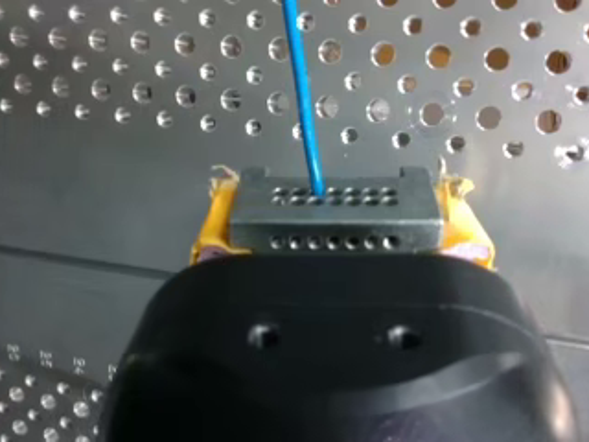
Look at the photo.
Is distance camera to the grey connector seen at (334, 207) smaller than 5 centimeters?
no
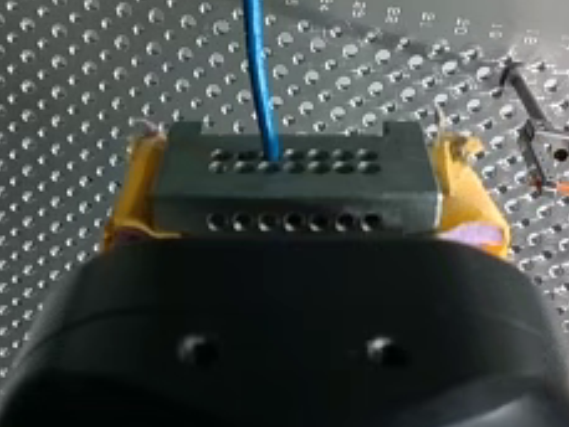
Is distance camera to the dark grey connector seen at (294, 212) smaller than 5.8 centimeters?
no
